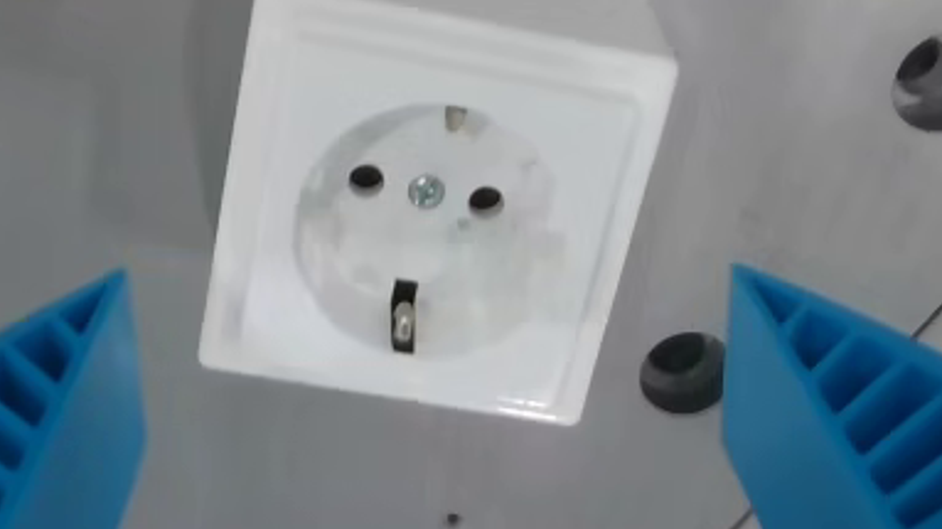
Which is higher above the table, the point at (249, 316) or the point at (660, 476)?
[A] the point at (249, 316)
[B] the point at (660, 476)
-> A
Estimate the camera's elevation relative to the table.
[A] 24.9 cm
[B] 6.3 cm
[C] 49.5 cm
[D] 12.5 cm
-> A
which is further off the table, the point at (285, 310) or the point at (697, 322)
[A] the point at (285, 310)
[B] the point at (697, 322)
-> A
